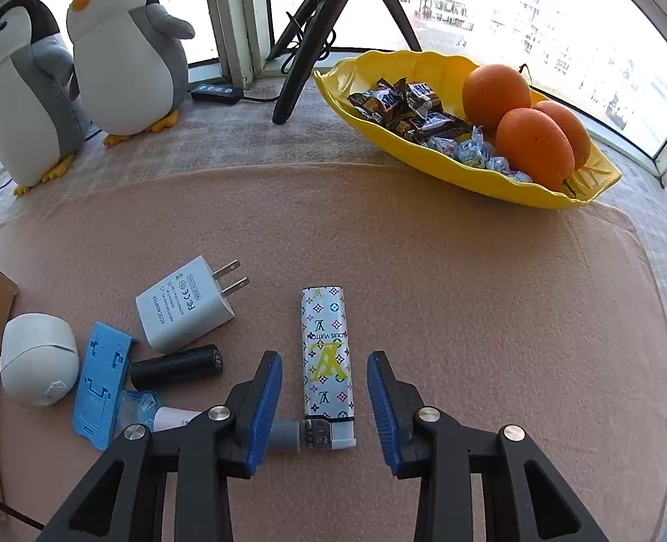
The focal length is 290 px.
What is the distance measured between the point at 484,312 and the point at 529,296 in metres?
0.04

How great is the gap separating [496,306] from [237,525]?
7.57 inches

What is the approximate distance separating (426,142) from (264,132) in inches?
5.45

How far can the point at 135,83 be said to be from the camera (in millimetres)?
187

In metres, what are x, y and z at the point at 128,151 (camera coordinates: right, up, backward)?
(-0.213, 0.129, -0.230)

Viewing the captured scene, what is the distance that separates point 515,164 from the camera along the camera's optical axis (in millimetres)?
182

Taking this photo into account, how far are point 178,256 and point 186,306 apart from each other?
0.06m

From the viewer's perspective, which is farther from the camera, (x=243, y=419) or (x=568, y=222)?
(x=568, y=222)

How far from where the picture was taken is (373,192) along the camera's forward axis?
0.642 feet

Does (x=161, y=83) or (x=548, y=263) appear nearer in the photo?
(x=548, y=263)

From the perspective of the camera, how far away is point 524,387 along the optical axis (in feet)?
0.44

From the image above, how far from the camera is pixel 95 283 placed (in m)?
0.16

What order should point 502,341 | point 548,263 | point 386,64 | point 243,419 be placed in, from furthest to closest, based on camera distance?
point 386,64 > point 548,263 > point 502,341 > point 243,419

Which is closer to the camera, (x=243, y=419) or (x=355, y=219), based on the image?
(x=243, y=419)

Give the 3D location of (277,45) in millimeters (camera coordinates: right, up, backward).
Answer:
(-60, 256, -249)

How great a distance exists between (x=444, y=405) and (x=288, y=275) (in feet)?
0.37

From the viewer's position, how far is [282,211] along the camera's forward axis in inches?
7.33

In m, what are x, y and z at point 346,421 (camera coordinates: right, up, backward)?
(0.006, -0.068, -0.119)

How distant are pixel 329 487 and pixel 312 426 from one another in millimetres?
35

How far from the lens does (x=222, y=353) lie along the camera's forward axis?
141 mm

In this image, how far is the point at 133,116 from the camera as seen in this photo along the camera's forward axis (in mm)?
214

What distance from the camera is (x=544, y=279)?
0.551 feet

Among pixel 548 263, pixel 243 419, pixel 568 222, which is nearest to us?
pixel 243 419
